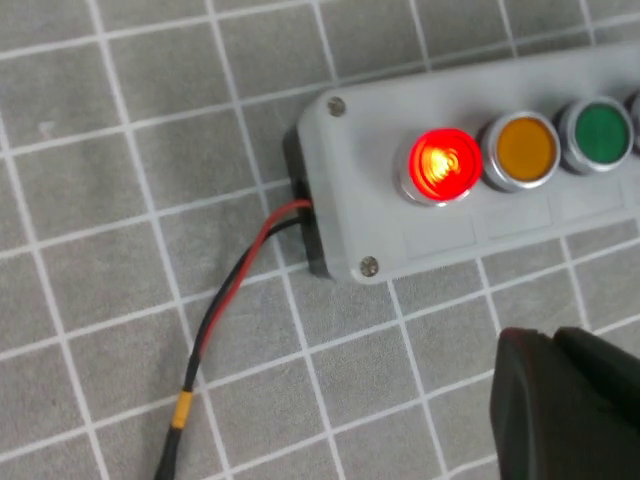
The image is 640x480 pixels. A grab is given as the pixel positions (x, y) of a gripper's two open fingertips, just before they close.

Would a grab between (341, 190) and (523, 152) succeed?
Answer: No

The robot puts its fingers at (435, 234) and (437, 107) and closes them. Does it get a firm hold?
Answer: Yes

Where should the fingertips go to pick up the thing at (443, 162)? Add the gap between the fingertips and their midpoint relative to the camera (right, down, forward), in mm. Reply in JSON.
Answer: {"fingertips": [[400, 109], [468, 228]], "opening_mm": 49, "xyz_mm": [43, -28, 218]}

